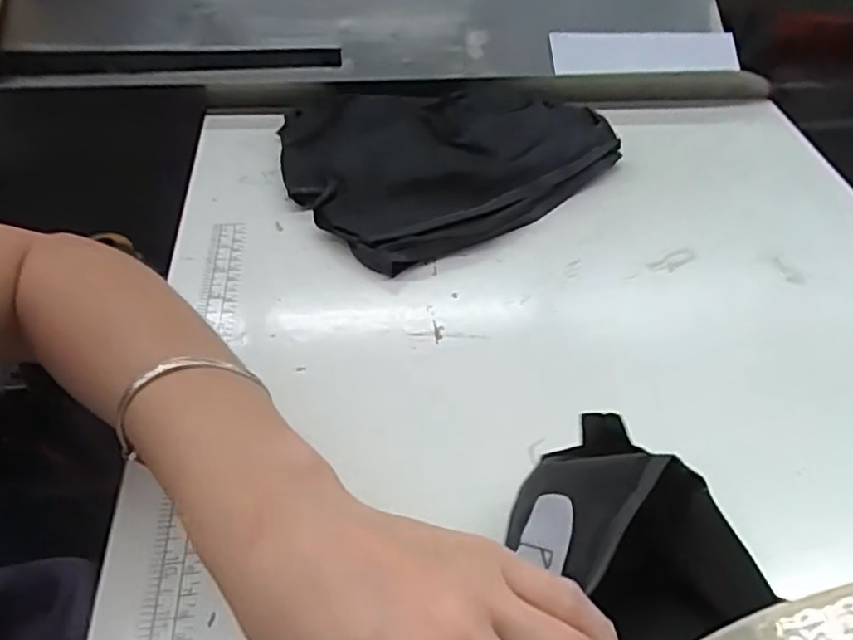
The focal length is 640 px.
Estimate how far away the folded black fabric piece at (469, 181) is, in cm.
50.6
